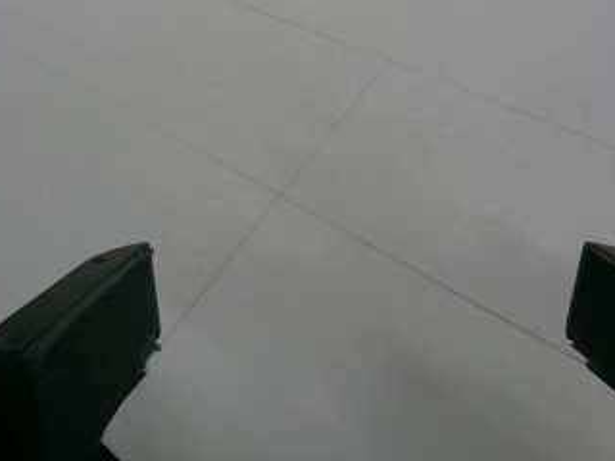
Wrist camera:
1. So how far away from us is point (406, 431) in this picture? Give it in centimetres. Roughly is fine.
The camera is 13 centimetres from point (406, 431).
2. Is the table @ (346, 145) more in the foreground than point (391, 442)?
no
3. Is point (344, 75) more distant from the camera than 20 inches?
no
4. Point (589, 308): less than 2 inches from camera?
no
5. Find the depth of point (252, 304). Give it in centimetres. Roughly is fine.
Looks like 16 centimetres.
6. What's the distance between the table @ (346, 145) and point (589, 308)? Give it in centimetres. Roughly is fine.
roughly 12 centimetres
